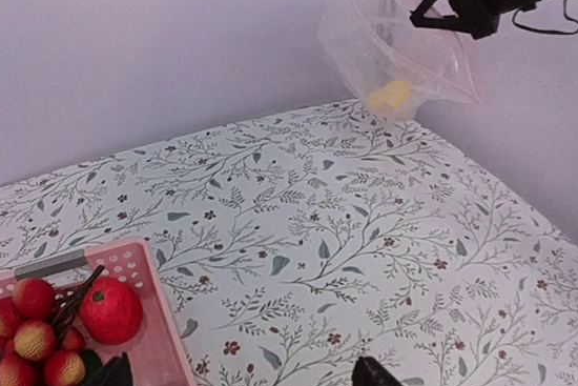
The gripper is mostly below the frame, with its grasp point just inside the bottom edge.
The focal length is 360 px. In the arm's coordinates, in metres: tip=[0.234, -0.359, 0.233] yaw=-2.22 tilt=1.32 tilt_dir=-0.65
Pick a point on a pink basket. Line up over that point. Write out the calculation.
Pink basket: pixel (161, 369)
Going straight down, the gripper lands: below the picture
Gap right in the picture ≈ -0.078 m
Gap up in the picture ≈ 0.095 m
Picture right, in the arm's axes = (cos(yaw), sin(yaw)) = (cos(-2.22), sin(-2.22)) = (-0.605, -0.797)
Picture up, in the arm's axes = (-sin(yaw), cos(yaw)) = (0.797, -0.605)
Move = gap right × picture right + gap up × picture up = -0.078 × (-0.605, -0.797) + 0.095 × (0.797, -0.605) = (0.123, 0.005) m
Goal = tip + move = (0.234, -0.359) + (0.123, 0.005) = (0.357, -0.354) m
Length of the move = √(0.123² + 0.005²) = 0.123 m
Lined up before the move (within 0.02 m)? 0.123 ≥ 0.02, so no
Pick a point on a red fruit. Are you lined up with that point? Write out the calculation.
Red fruit: pixel (111, 311)
Going straight down, the gripper lands: below the picture
Gap right in the picture ≈ -0.119 m
Gap up in the picture ≈ 0.126 m
Picture right, in the arm's axes = (cos(yaw), sin(yaw)) = (cos(-2.22), sin(-2.22)) = (-0.605, -0.797)
Picture up, in the arm's axes = (-sin(yaw), cos(yaw)) = (0.797, -0.605)
Move = gap right × picture right + gap up × picture up = -0.119 × (-0.605, -0.797) + 0.126 × (0.797, -0.605) = (0.172, 0.019) m
Goal = tip + move = (0.234, -0.359) + (0.172, 0.019) = (0.406, -0.340) m
Length of the move = √(0.172² + 0.019²) = 0.173 m
Lined up (within 0.02 m)? 0.173 ≥ 0.02, so no
